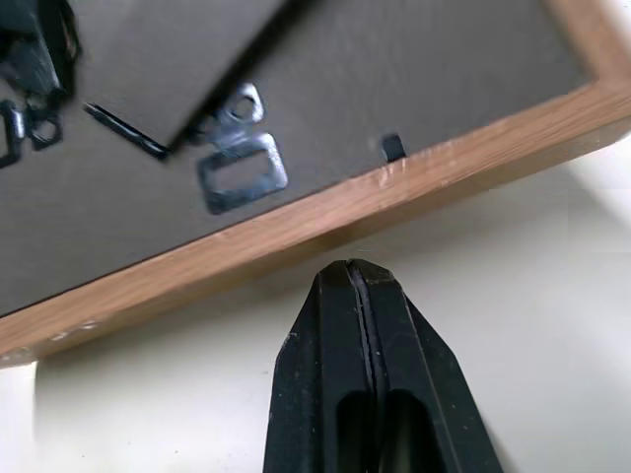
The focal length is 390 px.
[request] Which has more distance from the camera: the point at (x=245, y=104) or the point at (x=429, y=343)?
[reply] The point at (x=245, y=104) is the more distant one.
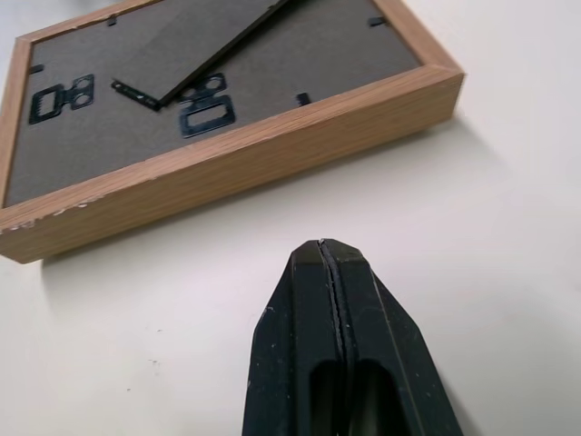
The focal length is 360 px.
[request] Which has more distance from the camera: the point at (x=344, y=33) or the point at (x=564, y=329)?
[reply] The point at (x=344, y=33) is the more distant one.
